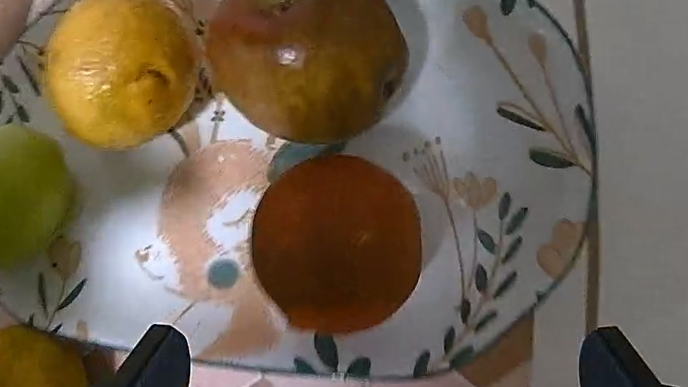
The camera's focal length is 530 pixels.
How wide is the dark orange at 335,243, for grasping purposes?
Around 4.9 centimetres
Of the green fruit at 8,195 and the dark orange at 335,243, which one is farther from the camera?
The green fruit
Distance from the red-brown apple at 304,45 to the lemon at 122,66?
Around 6.5 centimetres
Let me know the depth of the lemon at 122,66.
Around 15.8 centimetres
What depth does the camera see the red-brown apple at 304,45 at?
Around 14.6 centimetres
